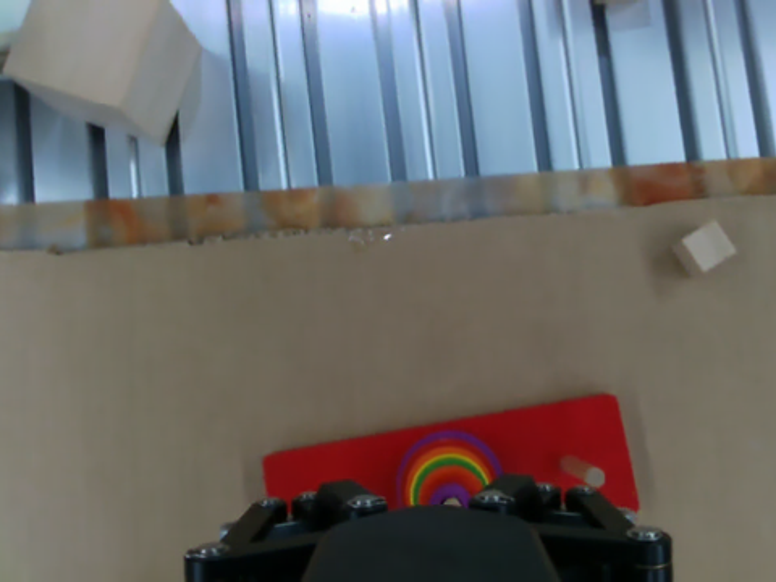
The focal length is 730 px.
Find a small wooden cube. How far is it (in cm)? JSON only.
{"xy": [705, 249], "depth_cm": 36.3}
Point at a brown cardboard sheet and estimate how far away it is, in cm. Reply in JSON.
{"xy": [130, 366], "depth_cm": 37.5}
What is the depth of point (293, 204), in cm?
39.0
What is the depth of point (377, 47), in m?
0.401
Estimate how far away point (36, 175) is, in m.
0.392
